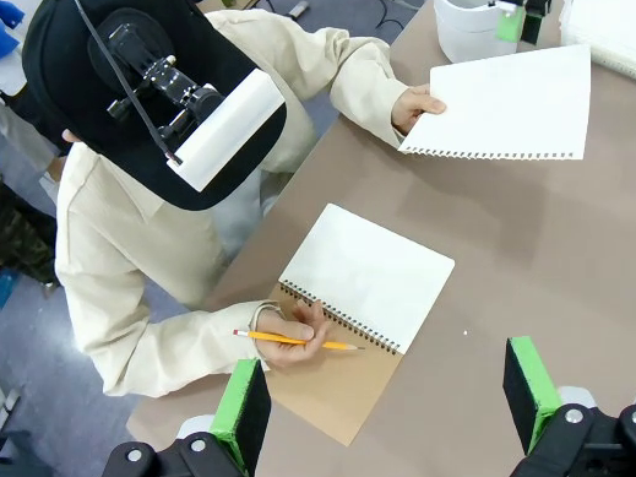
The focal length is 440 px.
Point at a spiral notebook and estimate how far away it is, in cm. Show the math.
Position in the image: (376, 281)
Opposite edges: (291, 408), (390, 231)
Apparent size = √((390 − 291)² + (408 − 231)²) = 203 px
Real size ≈ 28.0 cm
Distance = focal length × real size ÷ apparent size = 440 × 28.0 ÷ 203 = 60.7 cm
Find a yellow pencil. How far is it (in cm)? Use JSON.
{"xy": [238, 332], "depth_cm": 54.3}
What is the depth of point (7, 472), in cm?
120.7
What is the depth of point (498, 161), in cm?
62.6
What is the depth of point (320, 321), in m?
0.57
